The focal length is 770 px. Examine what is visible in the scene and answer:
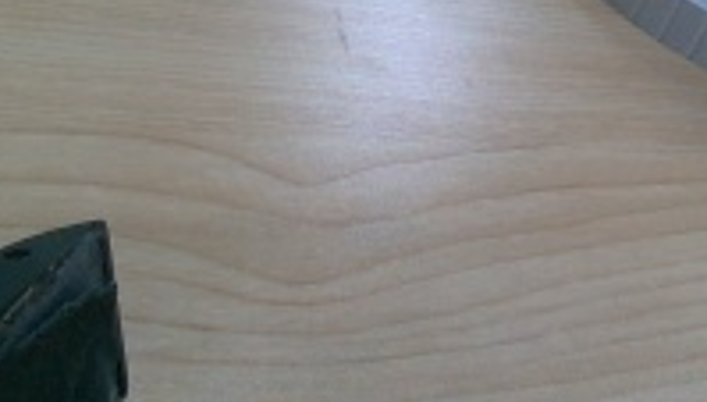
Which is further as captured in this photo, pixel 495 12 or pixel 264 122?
pixel 495 12

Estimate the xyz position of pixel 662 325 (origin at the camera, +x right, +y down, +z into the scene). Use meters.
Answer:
(0.062, 0.025, 0.150)

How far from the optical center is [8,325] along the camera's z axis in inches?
2.79

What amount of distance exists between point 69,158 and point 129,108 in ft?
0.062

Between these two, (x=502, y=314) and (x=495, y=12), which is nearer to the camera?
(x=502, y=314)

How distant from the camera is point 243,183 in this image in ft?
0.518

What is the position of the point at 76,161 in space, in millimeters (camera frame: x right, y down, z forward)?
(-53, -7, 154)

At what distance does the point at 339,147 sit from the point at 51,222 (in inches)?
2.35

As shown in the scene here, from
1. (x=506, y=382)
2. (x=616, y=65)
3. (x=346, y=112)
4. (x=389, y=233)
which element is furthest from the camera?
(x=616, y=65)

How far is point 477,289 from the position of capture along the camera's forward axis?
14.8 cm

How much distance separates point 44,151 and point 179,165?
25 mm

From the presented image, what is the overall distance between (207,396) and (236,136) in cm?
6.2

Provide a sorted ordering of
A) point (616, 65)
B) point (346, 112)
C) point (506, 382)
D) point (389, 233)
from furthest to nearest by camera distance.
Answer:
point (616, 65) > point (346, 112) > point (389, 233) > point (506, 382)

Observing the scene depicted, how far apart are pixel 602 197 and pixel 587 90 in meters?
0.041

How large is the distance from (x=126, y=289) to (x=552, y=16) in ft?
0.493

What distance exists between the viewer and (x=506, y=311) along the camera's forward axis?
0.146 m

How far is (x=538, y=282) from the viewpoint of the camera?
15.2 centimetres

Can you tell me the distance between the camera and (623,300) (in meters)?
0.153

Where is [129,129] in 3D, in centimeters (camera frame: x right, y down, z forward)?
(-4.5, -1.4, 16.3)

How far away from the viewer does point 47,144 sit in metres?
0.157

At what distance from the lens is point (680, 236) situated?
0.168 metres

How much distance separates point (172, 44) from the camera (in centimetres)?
18.5

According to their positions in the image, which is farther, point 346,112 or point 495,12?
point 495,12
